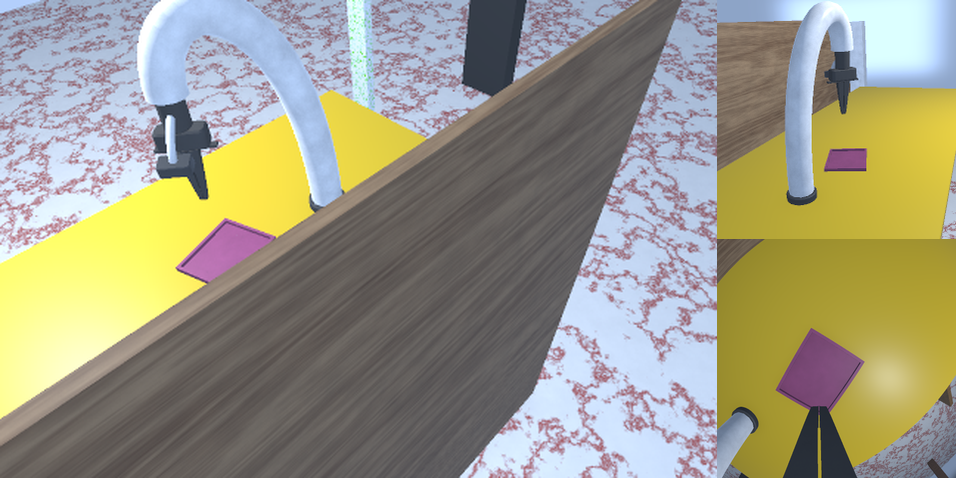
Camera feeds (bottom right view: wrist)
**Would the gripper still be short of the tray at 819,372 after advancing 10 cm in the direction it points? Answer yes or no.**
Yes.

